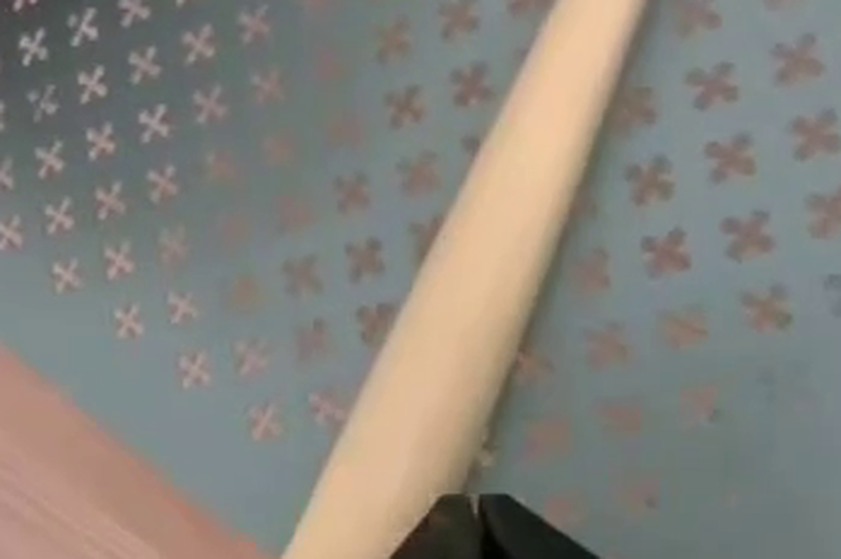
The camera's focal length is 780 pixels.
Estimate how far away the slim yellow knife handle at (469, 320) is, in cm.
12.2
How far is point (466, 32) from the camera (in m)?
0.125
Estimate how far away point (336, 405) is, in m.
0.130
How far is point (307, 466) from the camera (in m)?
0.132
